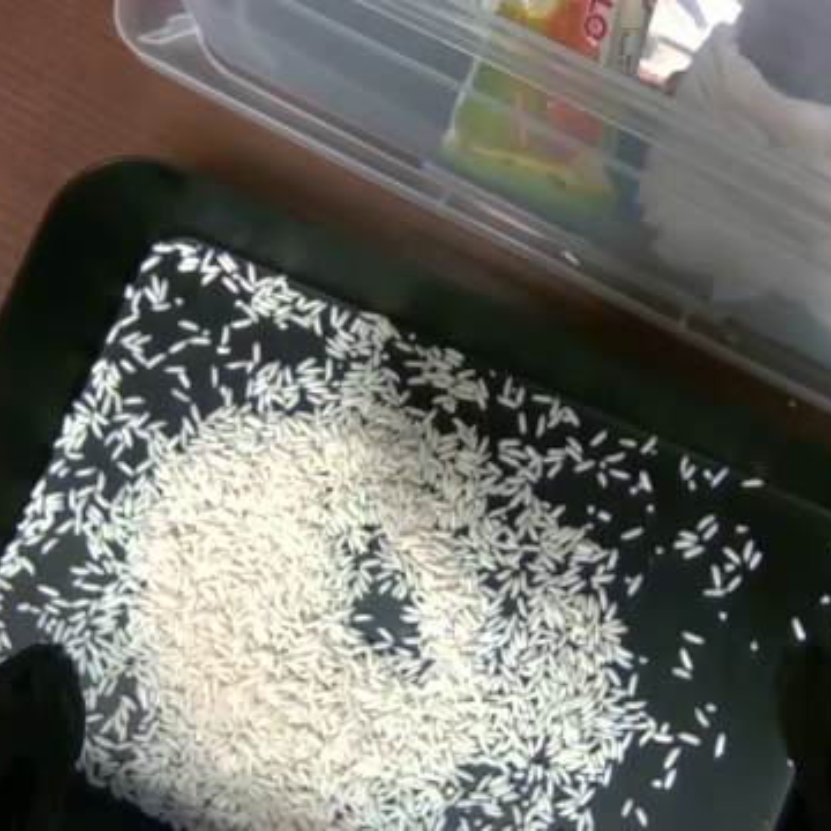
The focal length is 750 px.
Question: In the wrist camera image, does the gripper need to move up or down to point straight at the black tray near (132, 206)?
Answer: up

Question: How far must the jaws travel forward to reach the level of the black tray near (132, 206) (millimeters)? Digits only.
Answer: 152

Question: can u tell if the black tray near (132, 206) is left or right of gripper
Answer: left

